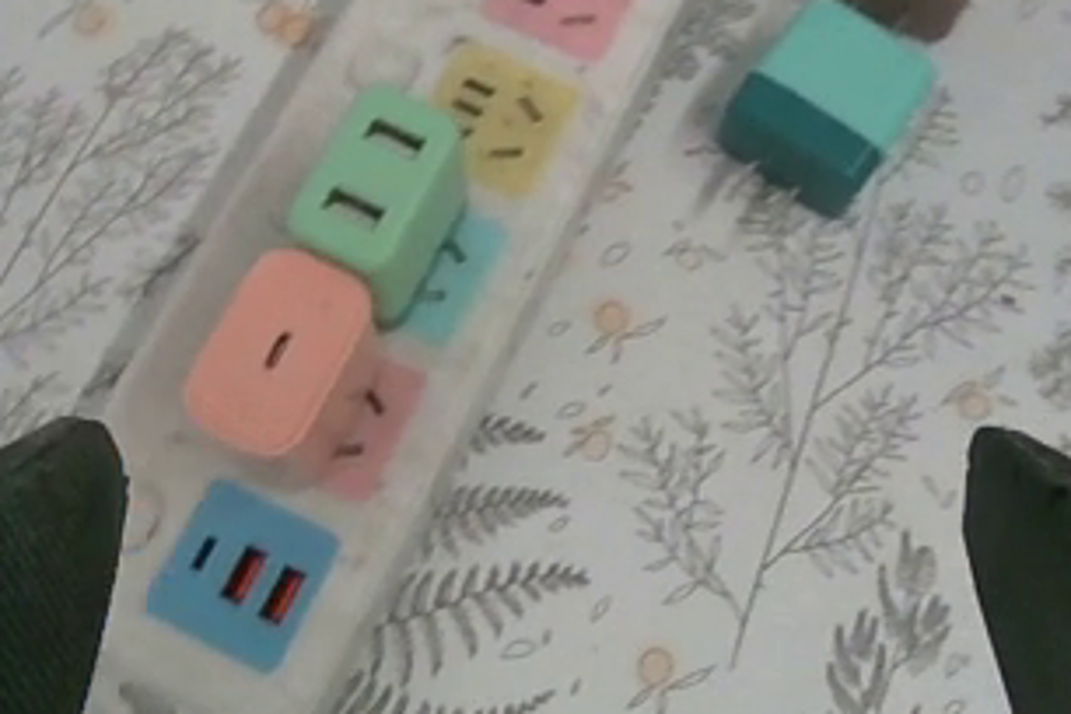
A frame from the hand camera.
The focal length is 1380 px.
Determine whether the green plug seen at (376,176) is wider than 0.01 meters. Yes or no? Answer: yes
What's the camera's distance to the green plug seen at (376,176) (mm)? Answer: 291 millimeters or so.
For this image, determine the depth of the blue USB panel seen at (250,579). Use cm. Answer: It's about 31.0 centimeters away.
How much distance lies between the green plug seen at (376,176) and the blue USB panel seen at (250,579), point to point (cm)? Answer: Close to 9.6 centimeters.
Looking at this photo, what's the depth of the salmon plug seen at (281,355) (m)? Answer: Estimated at 0.283 meters.
